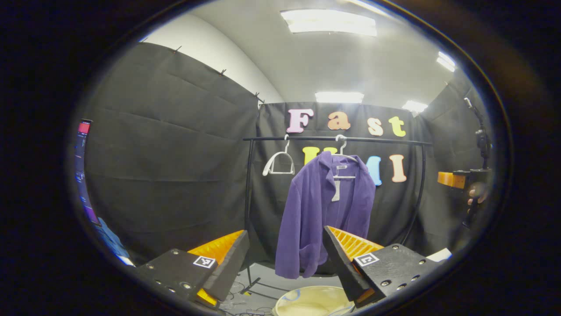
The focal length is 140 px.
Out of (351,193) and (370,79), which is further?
(370,79)

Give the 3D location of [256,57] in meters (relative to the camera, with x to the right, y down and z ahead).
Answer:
(-0.442, -2.018, 1.780)

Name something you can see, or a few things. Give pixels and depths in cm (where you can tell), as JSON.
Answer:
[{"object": "pale hamper", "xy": [313, 301]}, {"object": "black rail", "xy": [337, 139], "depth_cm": 55.5}, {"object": "white hanger", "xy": [338, 177]}, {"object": "purple jacket", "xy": [322, 215]}, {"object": "empty hanger", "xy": [278, 163]}]

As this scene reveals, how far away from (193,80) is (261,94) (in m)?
1.57

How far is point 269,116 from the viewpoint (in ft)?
5.00

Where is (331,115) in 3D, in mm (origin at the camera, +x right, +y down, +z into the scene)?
(541, -546, 1380)

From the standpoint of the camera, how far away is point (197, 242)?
74.6 cm

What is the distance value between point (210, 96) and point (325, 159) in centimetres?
106.1

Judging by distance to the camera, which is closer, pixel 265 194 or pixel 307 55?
pixel 265 194

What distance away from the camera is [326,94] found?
9.639 feet

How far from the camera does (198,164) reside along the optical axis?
0.88 m

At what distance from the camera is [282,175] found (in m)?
1.26

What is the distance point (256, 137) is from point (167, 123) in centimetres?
61.1

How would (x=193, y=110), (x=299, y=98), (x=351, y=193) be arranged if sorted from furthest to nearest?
(x=299, y=98), (x=193, y=110), (x=351, y=193)

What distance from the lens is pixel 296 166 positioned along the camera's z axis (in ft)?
4.42

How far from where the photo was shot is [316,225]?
43.0 centimetres

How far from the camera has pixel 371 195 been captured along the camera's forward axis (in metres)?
0.49

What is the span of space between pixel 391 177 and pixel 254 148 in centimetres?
140.6
